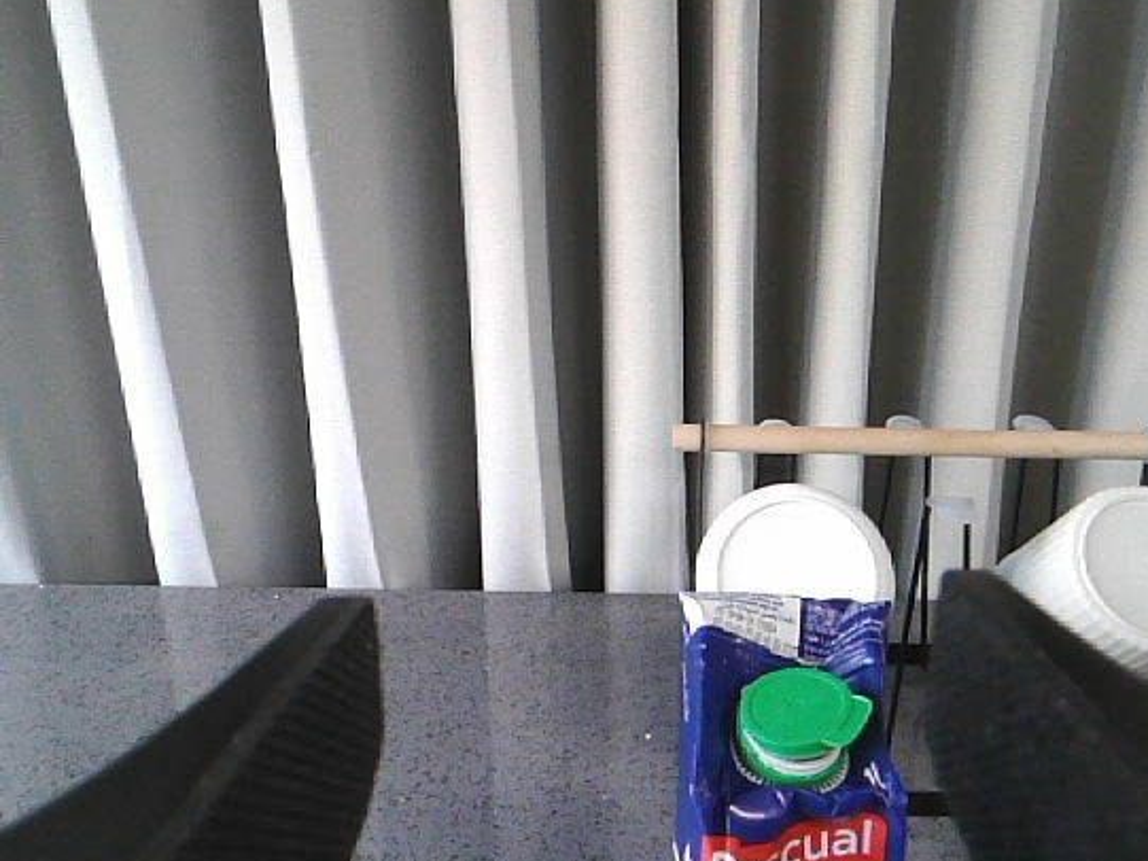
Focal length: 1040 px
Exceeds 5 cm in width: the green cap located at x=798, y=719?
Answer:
No
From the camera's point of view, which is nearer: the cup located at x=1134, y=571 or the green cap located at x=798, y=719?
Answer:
Pretty sure it's the green cap.
